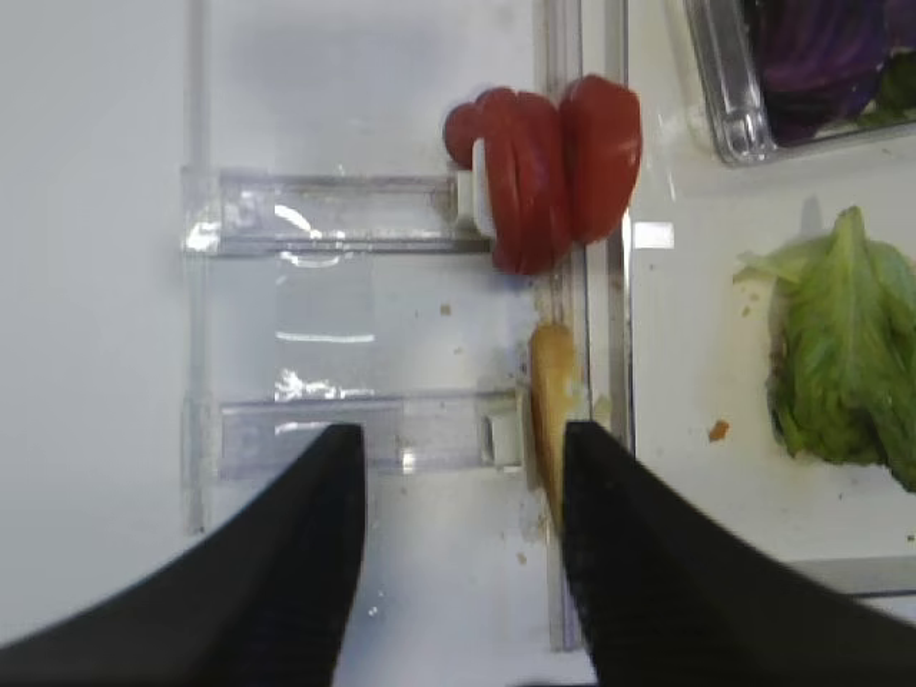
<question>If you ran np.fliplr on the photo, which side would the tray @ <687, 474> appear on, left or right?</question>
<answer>left</answer>
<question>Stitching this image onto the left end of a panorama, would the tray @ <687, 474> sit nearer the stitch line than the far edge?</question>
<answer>yes</answer>
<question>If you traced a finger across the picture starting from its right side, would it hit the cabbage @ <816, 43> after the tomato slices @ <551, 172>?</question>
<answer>no</answer>
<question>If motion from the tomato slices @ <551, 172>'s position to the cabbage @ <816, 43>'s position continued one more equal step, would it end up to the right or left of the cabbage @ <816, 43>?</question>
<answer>right</answer>
